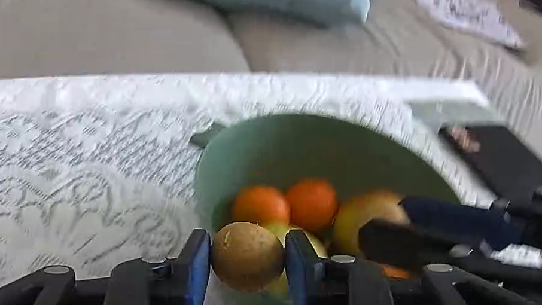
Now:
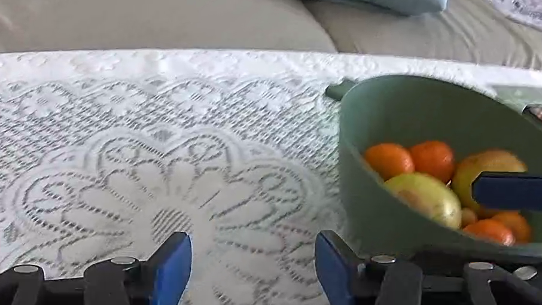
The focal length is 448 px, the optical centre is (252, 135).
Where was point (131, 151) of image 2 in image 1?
[18, 192]
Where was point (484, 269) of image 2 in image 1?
on the gripper
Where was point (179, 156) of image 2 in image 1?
[62, 197]
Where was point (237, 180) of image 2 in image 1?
[115, 222]
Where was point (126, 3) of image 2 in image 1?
[38, 24]
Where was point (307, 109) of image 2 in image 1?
hidden
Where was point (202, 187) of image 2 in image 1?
[80, 230]
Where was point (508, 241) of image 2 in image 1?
hidden
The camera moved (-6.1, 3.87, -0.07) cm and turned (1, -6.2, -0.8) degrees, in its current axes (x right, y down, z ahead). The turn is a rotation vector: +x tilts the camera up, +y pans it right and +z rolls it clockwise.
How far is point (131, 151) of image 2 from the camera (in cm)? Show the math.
In image 1: (18, 192)
Lens distortion: too large to triangulate
Depth by eye ≈ 35.7 cm
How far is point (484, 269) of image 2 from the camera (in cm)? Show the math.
In image 1: it moves with the camera, so can't triangulate
Depth by eye ≈ 9.6 cm
